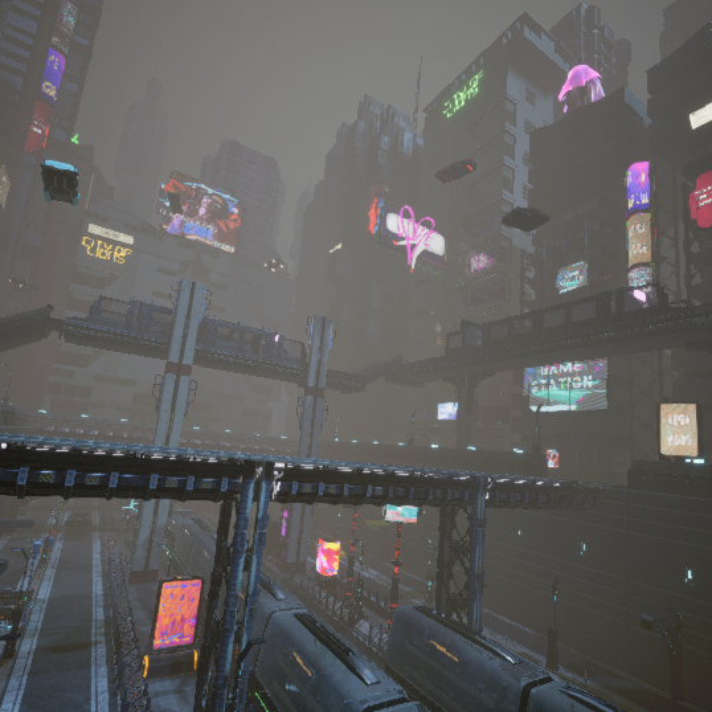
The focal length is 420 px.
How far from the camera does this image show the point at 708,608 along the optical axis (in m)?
24.5

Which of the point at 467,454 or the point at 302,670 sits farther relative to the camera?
the point at 467,454

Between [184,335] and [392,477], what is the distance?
26.7 meters

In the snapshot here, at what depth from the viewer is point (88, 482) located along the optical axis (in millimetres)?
14669

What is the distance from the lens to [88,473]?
14.7m

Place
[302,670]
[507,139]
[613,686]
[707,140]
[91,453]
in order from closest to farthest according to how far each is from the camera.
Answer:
1. [91,453]
2. [302,670]
3. [613,686]
4. [707,140]
5. [507,139]

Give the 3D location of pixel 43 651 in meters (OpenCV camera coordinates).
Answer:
(-17.67, 16.72, 22.76)

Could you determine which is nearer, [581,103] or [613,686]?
[613,686]

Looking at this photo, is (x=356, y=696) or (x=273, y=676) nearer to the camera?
(x=356, y=696)

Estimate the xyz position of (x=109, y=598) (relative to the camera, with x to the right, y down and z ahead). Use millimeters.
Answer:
(-18707, 18434, 30837)

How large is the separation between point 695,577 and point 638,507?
477 centimetres

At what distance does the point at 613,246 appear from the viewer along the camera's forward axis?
49.2m

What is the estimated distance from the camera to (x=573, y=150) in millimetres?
52611

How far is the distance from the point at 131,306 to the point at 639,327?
4218 cm

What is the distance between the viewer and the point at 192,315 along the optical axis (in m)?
40.1

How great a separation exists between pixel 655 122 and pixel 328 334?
39.8 m

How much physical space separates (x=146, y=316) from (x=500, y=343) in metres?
34.2

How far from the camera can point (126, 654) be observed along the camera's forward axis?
2241cm

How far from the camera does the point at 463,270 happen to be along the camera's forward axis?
71.4 metres

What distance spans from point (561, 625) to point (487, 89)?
80035 millimetres

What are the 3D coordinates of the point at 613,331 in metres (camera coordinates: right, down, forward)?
(20.18, -1.83, 33.68)

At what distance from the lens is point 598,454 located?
42152 millimetres

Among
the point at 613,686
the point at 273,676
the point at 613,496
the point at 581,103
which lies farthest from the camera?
the point at 581,103
